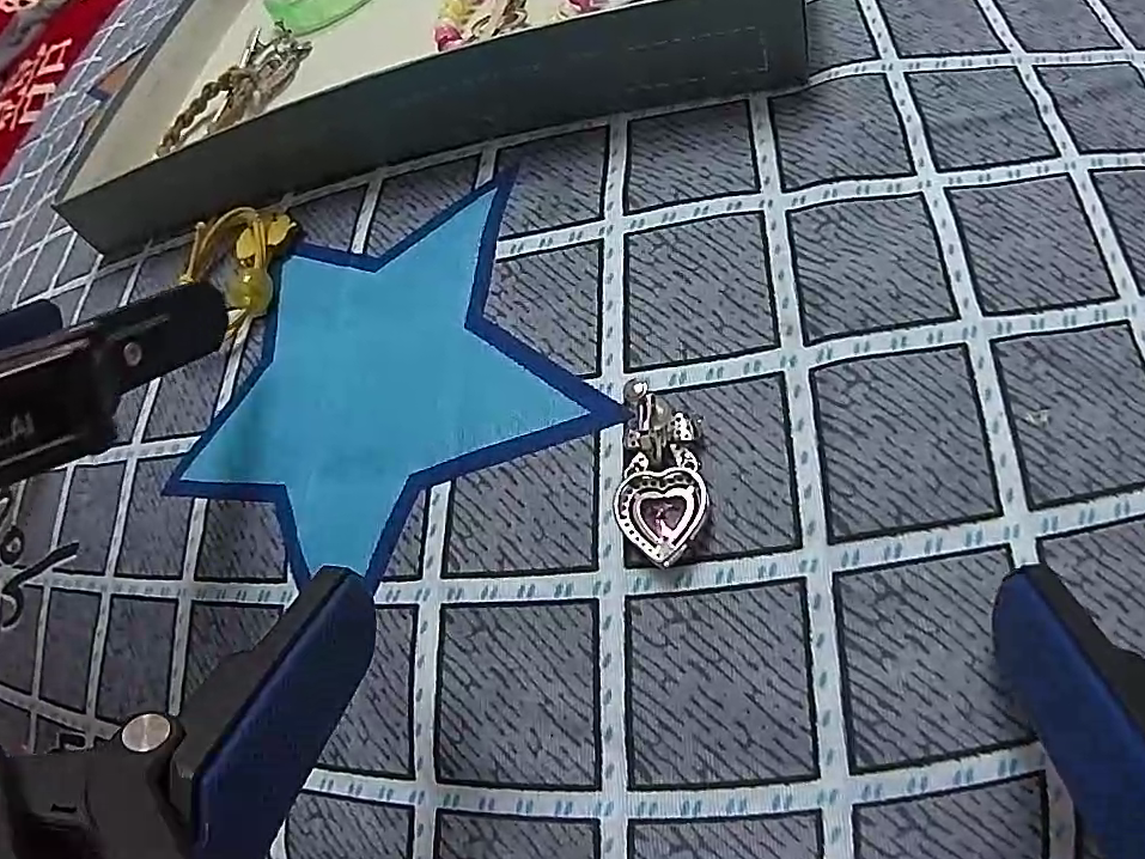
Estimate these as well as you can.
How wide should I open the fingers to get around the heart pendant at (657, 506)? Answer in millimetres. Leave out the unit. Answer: 17
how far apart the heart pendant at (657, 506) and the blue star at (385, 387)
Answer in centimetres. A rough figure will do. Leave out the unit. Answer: 8
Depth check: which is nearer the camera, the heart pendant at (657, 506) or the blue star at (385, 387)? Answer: heart pendant
